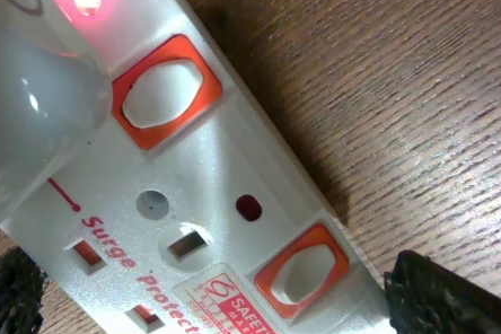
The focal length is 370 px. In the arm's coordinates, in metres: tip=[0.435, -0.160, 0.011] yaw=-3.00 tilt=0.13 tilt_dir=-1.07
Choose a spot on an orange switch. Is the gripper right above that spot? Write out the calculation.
Orange switch: at (305, 270)
Spot straight below the gripper: (217, 266)
Error right in the image ≈ 0.022 m
Error up in the image ≈ 0.004 m
Image right, in the arm's axes = (cos(yaw), sin(yaw)) = (cos(-3.00), sin(-3.00)) = (-0.990, -0.141)
Image up, in the arm's axes = (-sin(yaw), cos(yaw)) = (0.141, -0.990)
Move = error right · image right + error up · image up = 0.022 · (-0.990, -0.141) + 0.004 · (0.141, -0.990) = (-0.021, -0.007) m
Goal = tip + move = (0.435, -0.160) + (-0.021, -0.007) = (0.414, -0.167) m
Distance to move = √((-0.021)² + (-0.007)²) = 0.022 m
Lined up (within 0.02 m)? 0.022 ≥ 0.02, so no
